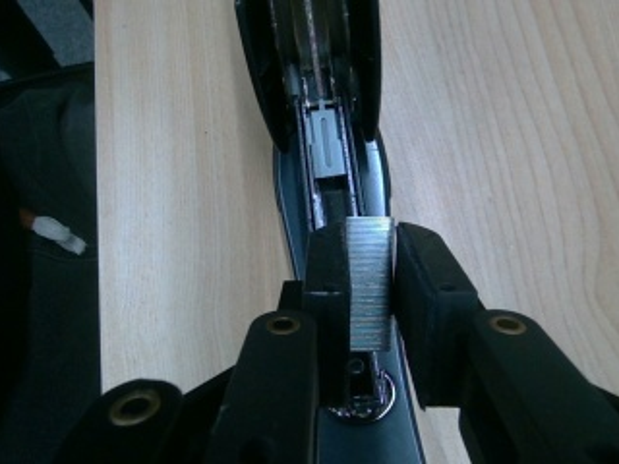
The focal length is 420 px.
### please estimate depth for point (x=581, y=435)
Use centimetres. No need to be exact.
5 cm

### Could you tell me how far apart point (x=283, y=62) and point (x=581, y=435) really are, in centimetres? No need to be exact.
16 cm

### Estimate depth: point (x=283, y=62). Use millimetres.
166 mm

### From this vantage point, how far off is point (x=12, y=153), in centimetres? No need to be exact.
31 cm

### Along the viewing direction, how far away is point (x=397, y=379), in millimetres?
167 mm

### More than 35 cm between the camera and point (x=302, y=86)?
No

